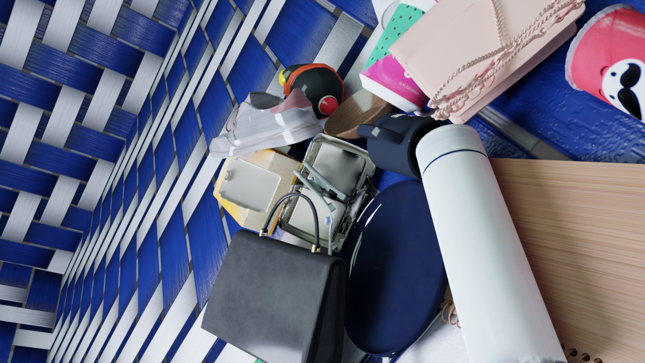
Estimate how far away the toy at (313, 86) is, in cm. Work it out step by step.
Edges: (279, 83), (344, 83)
True size ≈ 10.4 cm
Size in the image = 344 − 279 = 65 px
Focal length ≈ 460 px
Distance = focal length × true size / size in the image = 460 × 10.4 / 65 = 73.6 cm
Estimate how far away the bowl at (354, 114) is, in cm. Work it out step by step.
Edges: (330, 136), (378, 96)
True size ≈ 8.7 cm
Size in the image = √((378 − 330)² + (136 − 96)²) = 62 px
Distance = focal length × true size / size in the image = 460 × 8.7 / 62 = 64.5 cm
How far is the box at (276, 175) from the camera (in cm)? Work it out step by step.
Edges: (223, 164), (361, 206)
True size ≈ 20.8 cm
Size in the image = √((361 − 223)² + (206 − 164)²) = 144 px
Distance = focal length × true size / size in the image = 460 × 20.8 / 144 = 66.4 cm
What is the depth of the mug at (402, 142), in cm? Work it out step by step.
Edges: (357, 132), (447, 124)
True size ≈ 10.4 cm
Size in the image = √((447 − 357)² + (132 − 124)²) = 90 px
Distance = focal length × true size / size in the image = 460 × 10.4 / 90 = 53.2 cm
